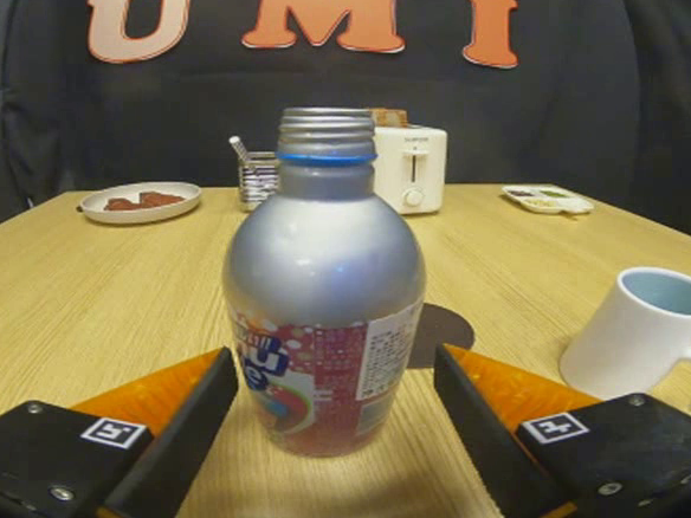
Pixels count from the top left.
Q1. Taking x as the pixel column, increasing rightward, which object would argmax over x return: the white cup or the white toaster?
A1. The white cup.

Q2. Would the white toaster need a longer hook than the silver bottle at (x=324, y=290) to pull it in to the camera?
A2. Yes.

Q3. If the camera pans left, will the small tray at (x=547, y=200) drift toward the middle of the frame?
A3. No.

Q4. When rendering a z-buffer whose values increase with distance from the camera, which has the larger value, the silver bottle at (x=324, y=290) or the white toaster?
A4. The white toaster.

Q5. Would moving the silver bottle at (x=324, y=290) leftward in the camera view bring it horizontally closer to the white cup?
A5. No.

